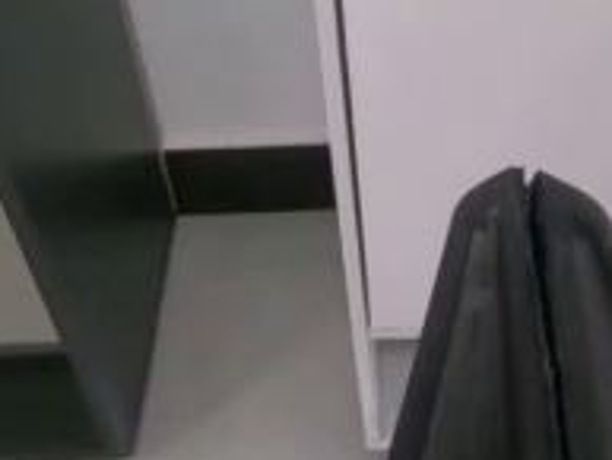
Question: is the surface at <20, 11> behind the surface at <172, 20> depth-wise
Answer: No

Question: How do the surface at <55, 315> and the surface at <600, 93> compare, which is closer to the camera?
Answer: The surface at <600, 93>

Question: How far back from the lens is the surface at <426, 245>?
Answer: 0.583 m

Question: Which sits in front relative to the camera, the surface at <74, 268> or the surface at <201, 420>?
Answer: The surface at <74, 268>

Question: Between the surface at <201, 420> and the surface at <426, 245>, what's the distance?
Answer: 0.265 m

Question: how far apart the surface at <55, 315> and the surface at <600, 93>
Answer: 0.345 m

